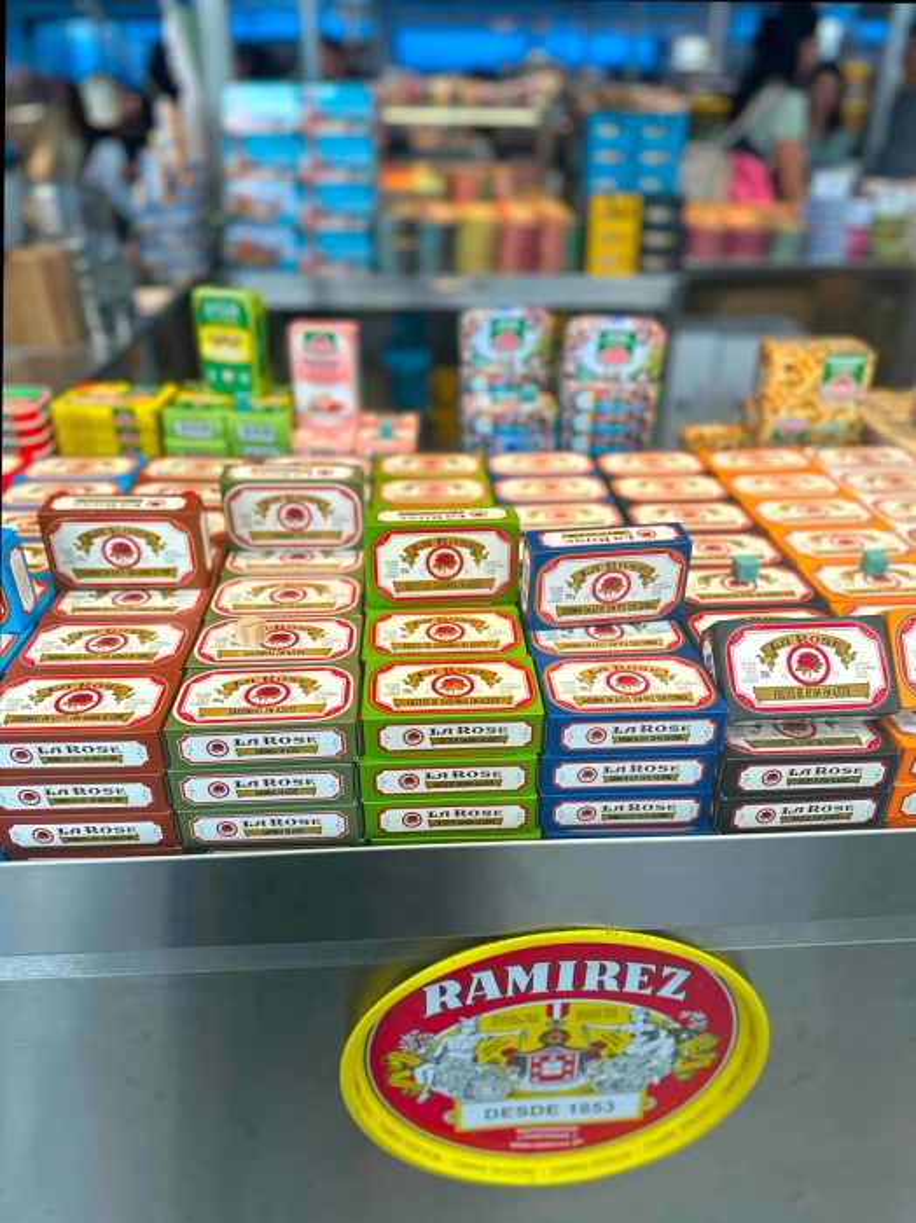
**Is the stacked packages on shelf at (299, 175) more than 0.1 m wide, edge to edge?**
yes

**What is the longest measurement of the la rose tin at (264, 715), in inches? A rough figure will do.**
approx. 5 in

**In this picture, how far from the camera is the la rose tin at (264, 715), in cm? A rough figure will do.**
approx. 77 cm

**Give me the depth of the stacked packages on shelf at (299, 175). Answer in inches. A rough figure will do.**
approx. 82 in

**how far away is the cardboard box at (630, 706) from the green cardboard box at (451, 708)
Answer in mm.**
approx. 109 mm

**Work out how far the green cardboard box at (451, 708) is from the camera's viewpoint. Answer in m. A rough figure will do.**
approx. 0.78 m

